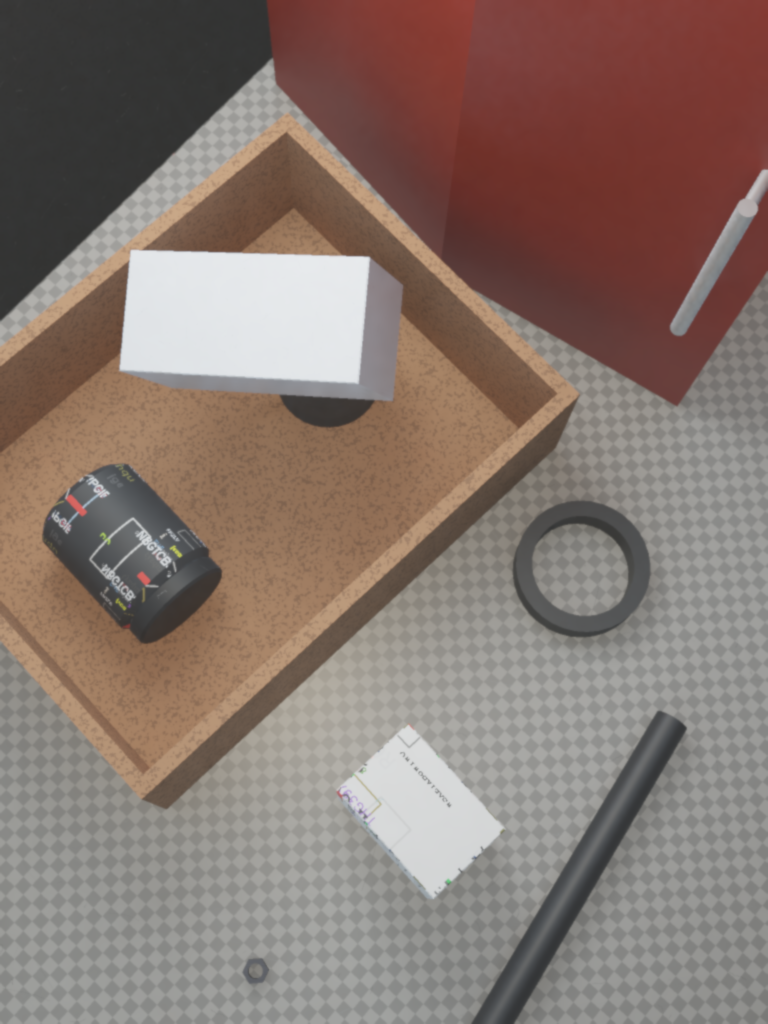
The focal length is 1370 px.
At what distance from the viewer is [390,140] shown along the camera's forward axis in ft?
3.351

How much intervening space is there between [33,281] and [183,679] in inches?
29.95

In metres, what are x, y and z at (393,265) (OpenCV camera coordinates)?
(0.007, -0.184, 1.023)

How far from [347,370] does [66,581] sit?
1.005 ft

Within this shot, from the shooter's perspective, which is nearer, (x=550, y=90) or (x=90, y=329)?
(x=550, y=90)

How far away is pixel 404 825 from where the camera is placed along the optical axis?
35.32 inches

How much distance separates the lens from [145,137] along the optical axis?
5.199ft

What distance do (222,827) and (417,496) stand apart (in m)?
0.285

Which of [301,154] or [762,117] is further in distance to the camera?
[301,154]

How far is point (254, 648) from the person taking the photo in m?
1.015

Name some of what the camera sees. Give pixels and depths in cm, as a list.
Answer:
- jar (131,552): 94.7 cm

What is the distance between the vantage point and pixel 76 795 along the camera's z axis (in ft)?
3.239

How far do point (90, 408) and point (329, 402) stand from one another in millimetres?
196

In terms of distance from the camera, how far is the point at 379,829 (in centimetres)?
89.6

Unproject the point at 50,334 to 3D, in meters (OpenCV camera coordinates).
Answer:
(-0.235, -0.125, 0.965)

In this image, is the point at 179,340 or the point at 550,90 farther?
the point at 179,340

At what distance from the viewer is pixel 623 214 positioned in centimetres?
87.1

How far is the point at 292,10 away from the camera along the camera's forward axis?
100.9cm
